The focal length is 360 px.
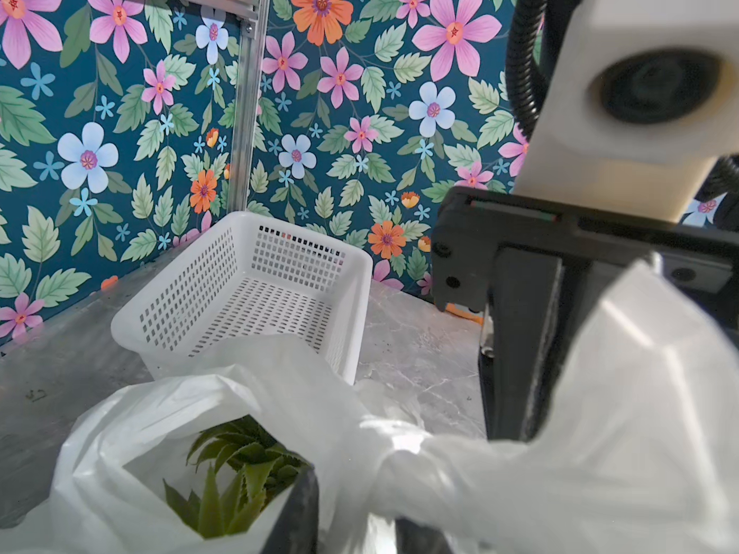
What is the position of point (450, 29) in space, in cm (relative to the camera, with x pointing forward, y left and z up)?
(62.3, -14.0, 40.2)

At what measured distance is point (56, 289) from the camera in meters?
0.48

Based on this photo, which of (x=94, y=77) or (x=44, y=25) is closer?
(x=44, y=25)

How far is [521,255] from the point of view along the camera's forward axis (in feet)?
0.39

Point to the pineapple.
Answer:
(211, 511)

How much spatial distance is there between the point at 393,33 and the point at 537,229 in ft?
2.15

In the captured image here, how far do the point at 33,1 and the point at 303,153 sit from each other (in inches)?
18.43

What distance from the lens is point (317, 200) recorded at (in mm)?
814

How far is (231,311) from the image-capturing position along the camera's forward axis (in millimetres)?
587

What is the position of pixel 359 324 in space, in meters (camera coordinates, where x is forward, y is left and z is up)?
(0.496, 0.015, -0.063)

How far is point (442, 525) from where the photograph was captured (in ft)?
0.24

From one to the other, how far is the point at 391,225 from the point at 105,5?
0.56 meters

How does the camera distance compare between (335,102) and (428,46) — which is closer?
(428,46)

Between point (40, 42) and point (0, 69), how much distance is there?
5.0cm

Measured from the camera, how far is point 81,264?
50.8 centimetres

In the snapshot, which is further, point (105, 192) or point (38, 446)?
point (105, 192)

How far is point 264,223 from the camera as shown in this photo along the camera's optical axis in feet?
2.08

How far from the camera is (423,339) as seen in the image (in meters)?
0.69
